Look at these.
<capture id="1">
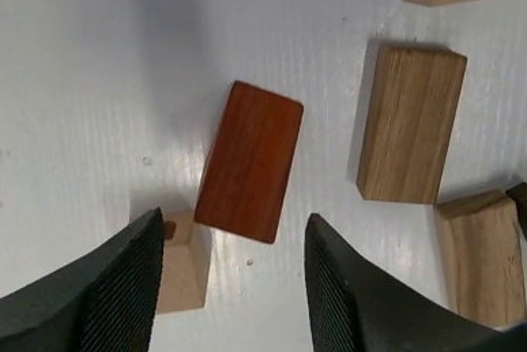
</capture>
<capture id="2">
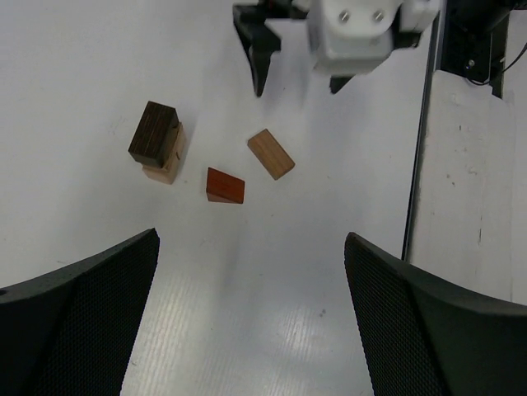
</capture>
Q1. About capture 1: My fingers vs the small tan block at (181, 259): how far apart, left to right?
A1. left by 21 mm

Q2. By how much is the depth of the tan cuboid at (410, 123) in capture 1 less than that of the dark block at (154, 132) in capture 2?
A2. 129 mm

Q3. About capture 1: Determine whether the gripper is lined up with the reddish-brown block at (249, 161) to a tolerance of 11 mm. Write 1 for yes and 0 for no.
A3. 0

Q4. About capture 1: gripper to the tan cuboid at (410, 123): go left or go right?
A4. right

